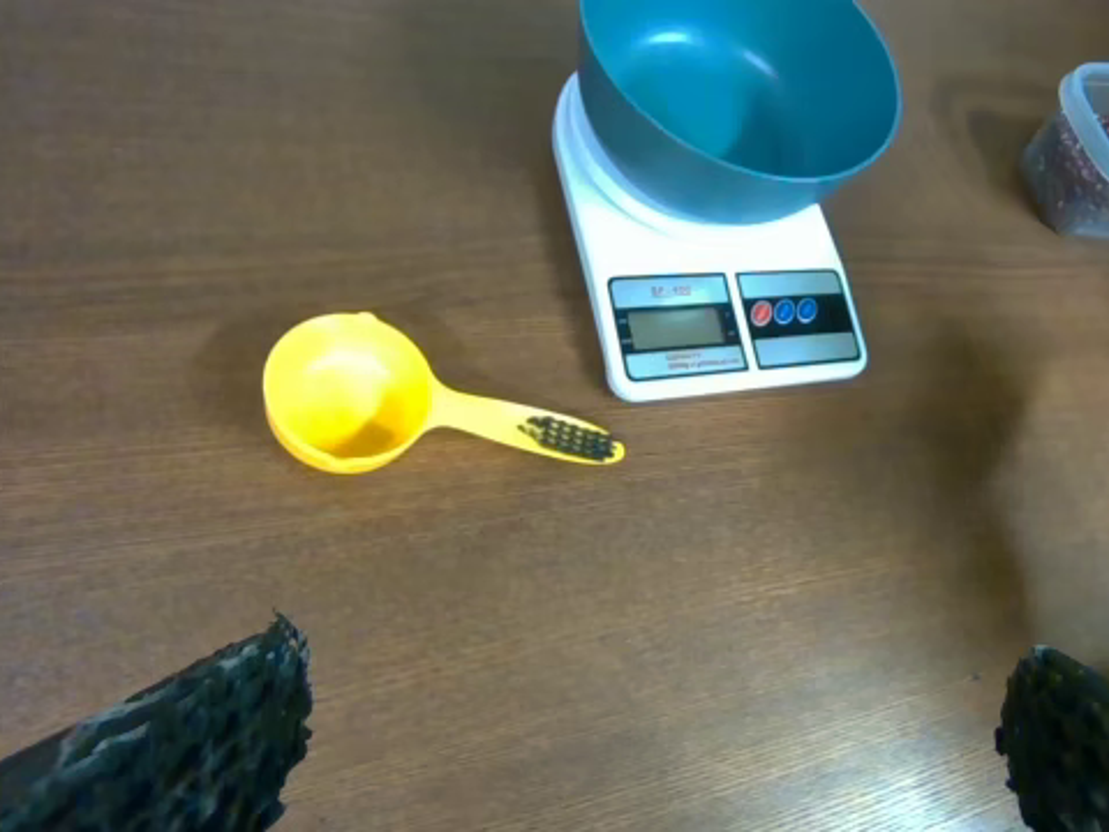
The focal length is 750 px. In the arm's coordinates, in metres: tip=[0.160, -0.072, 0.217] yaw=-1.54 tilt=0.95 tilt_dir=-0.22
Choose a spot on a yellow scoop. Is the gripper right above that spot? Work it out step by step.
Yellow scoop: at (356, 396)
Spot straight below the gripper: (472, 746)
Error right in the picture ≈ -0.066 m
Error up in the picture ≈ 0.138 m
Picture right, in the arm's axes = (cos(yaw), sin(yaw)) = (cos(-1.54), sin(-1.54)) = (0.031, -1.000)
Picture up, in the arm's axes = (-sin(yaw), cos(yaw)) = (1.000, 0.031)
Move = error right × picture right + error up × picture up = -0.066 × (0.031, -1.000) + 0.138 × (1.000, 0.031) = (0.136, 0.070) m
New position = tip + move = (0.160, -0.072) + (0.136, 0.070) = (0.296, -0.002) m
Distance to move = √(0.136² + 0.070²) = 0.153 m
Lined up (within 0.02 m)? 0.153 ≥ 0.02, so no
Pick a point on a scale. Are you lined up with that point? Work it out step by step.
Scale: at (722, 299)
Spot straight below the gripper: (472, 746)
Error right in the picture ≈ 0.102 m
Error up in the picture ≈ 0.218 m
Picture right, in the arm's axes = (cos(yaw), sin(yaw)) = (cos(-1.54), sin(-1.54)) = (0.031, -1.000)
Picture up, in the arm's axes = (-sin(yaw), cos(yaw)) = (1.000, 0.031)
Move = error right × picture right + error up × picture up = 0.102 × (0.031, -1.000) + 0.218 × (1.000, 0.031) = (0.221, -0.095) m
New position = tip + move = (0.160, -0.072) + (0.221, -0.095) = (0.381, -0.167) m
Distance to move = √(0.221² + (-0.095)²) = 0.241 m
Lined up (within 0.02 m)? 0.241 ≥ 0.02, so no
